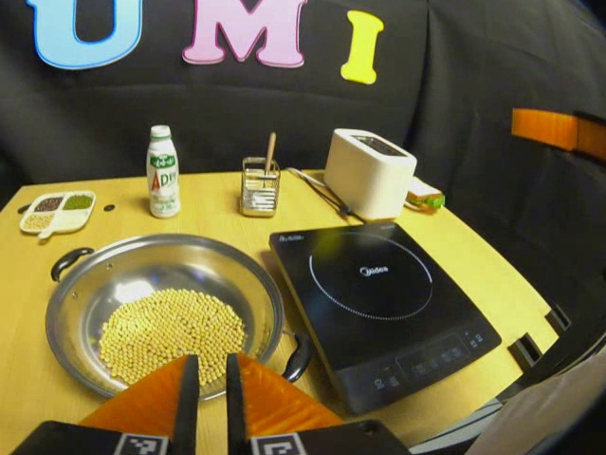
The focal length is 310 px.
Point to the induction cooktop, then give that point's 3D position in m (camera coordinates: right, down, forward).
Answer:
[378, 297], at (0.112, 0.110, 0.412)

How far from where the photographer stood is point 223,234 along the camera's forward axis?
55.5 centimetres

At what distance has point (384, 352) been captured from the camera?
0.33 metres

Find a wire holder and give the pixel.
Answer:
[260,186]

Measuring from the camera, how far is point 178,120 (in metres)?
0.70

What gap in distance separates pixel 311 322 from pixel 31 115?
807mm

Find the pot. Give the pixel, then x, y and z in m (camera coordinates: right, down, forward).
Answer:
[164,312], at (-0.178, 0.131, 0.359)

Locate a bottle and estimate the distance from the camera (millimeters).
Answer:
(163, 171), 510 millimeters

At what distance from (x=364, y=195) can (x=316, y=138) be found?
0.35 meters

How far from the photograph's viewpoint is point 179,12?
20.90 inches

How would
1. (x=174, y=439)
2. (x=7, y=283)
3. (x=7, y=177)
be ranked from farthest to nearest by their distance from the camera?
1. (x=7, y=177)
2. (x=7, y=283)
3. (x=174, y=439)

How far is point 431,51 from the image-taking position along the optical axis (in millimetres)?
883

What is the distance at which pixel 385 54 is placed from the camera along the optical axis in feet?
2.74

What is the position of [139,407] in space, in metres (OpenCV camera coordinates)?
(-0.052, 0.077, 0.081)

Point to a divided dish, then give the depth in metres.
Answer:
(57, 212), 0.477 metres

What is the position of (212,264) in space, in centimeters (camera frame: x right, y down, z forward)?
(-12.5, 6.0, 41.1)

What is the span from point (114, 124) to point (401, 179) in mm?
706

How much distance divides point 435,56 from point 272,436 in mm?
1249

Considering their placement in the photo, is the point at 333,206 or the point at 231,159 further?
the point at 231,159

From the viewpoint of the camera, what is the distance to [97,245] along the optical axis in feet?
1.48

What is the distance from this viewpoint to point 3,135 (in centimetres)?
44.5

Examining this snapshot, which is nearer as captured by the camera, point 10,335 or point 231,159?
point 10,335

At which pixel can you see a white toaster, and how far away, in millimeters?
(368, 174), 629 millimeters
